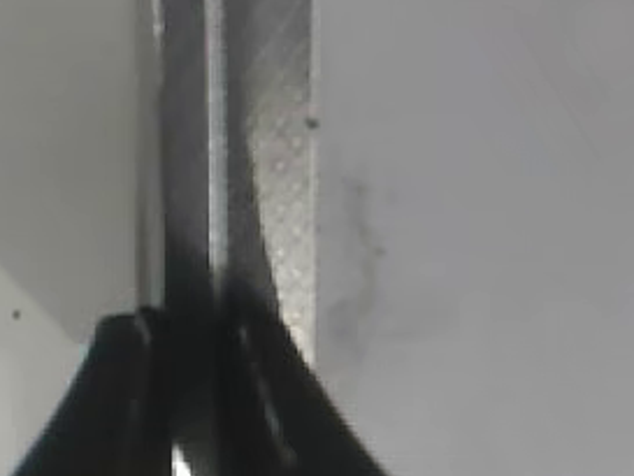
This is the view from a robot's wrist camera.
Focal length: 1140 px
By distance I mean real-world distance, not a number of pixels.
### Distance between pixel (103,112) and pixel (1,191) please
About 0.013 m.

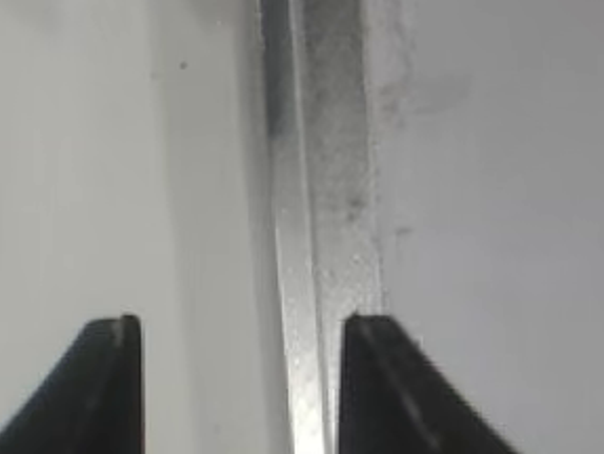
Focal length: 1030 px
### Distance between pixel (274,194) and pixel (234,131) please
About 0.013 m.

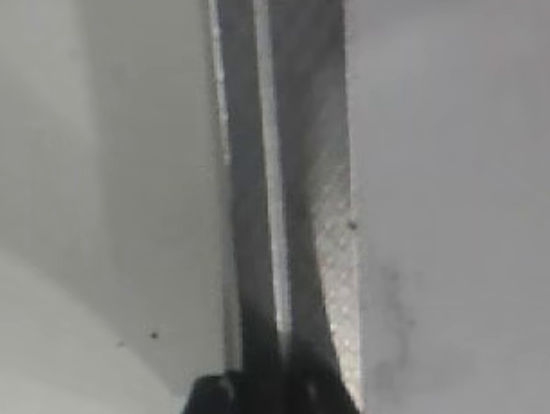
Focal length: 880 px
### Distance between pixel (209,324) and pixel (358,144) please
About 0.034 m.

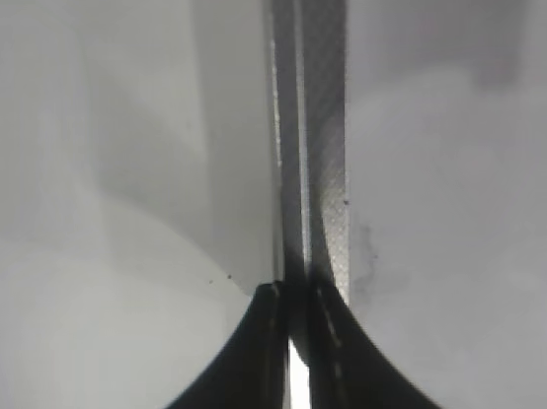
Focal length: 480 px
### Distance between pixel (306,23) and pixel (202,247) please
About 0.059 m.

